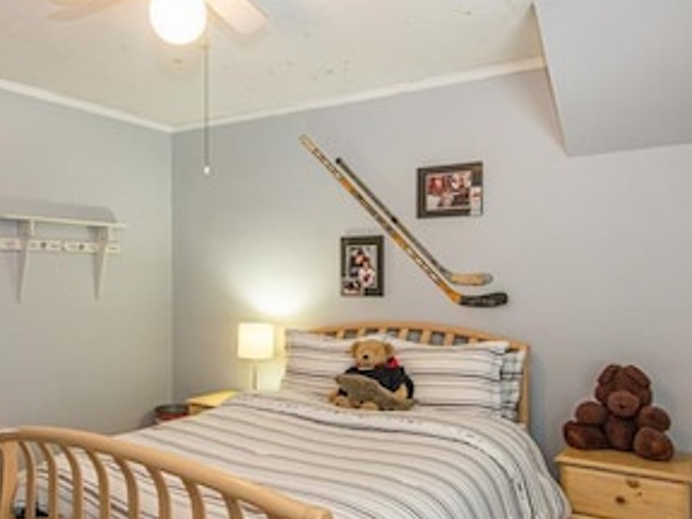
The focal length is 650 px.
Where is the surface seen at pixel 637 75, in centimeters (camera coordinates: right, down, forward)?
(122, -79, 298)

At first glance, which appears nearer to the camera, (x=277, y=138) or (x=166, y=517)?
(x=166, y=517)

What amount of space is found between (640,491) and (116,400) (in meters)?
3.07

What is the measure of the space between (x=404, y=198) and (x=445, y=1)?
134cm

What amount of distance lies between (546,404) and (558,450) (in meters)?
0.23

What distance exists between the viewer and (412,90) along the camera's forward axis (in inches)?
151

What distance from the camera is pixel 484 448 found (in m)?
2.65

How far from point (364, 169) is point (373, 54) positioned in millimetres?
816

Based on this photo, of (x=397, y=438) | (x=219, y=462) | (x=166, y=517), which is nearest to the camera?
(x=166, y=517)

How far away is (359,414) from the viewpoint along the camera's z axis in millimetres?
3017

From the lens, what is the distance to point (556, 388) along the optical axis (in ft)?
11.3

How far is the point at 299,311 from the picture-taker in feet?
13.7

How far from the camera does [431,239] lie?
149 inches

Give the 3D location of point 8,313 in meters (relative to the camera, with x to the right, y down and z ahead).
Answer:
(-1.98, 0.32, 3.54)

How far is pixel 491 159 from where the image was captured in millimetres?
3635

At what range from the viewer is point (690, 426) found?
321cm

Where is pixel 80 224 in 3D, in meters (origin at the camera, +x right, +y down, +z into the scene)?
(-1.65, -0.21, 3.80)

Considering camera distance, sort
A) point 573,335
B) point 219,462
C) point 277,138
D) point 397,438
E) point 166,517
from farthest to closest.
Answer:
point 277,138, point 573,335, point 397,438, point 219,462, point 166,517

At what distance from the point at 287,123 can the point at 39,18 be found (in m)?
1.82

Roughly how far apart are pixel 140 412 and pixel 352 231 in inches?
77.7

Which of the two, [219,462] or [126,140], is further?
[126,140]

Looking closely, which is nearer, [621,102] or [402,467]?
[402,467]

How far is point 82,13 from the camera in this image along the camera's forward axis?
2586 mm
